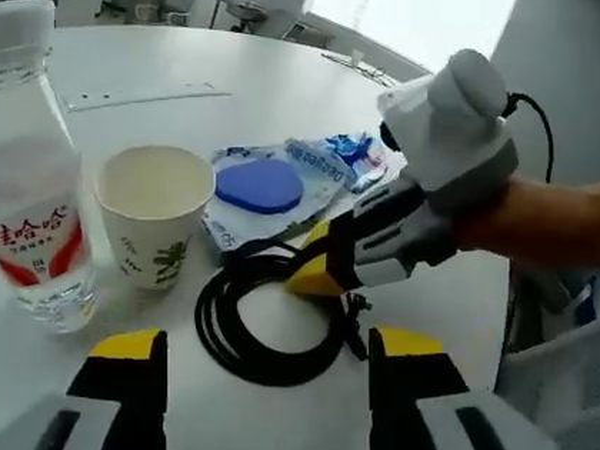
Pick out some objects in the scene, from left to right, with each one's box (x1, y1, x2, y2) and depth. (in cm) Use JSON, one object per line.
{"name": "white paper cup", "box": [96, 146, 216, 290], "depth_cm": 19.2}
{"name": "blue oval object", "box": [216, 159, 303, 214], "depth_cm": 31.9}
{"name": "gray mesh chair", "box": [254, 10, 330, 49], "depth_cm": 143.7}

